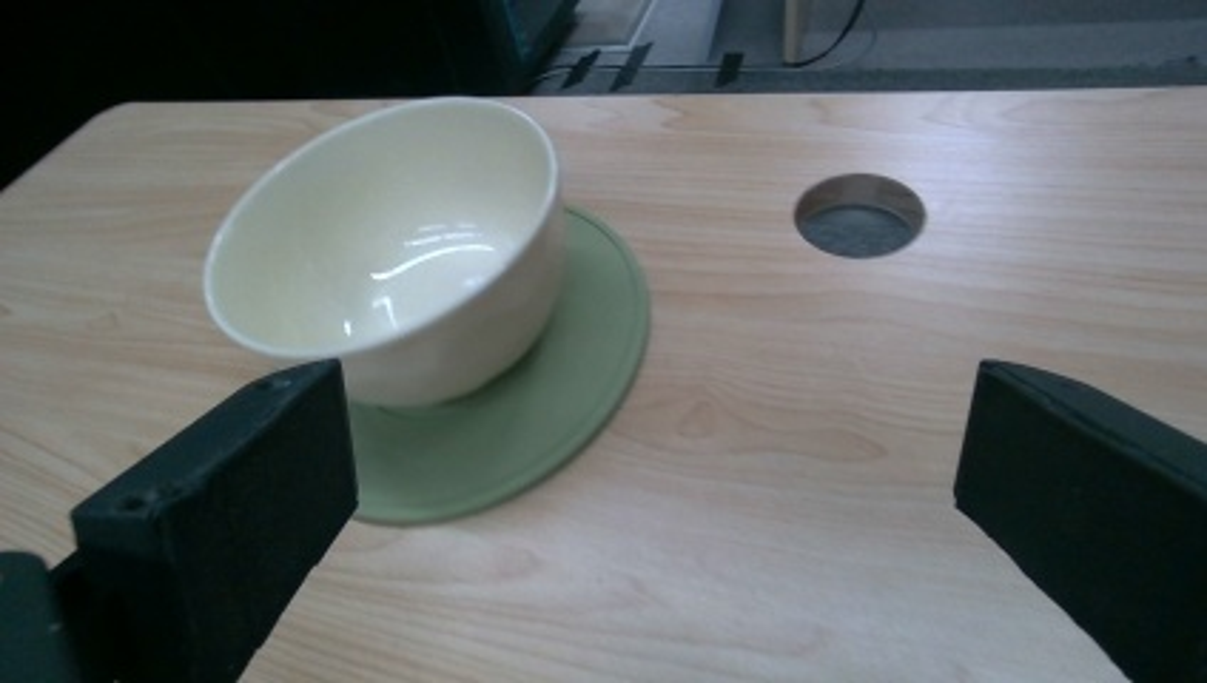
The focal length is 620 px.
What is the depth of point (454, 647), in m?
0.181
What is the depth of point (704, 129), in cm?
30.3
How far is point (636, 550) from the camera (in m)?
0.187
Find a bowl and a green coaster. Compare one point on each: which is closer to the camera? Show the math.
Bowl: pixel (382, 263), depth ~ 26.9 cm
Green coaster: pixel (451, 456), depth ~ 21.5 cm
Compare the depths: 21.5 < 26.9
Closer: green coaster
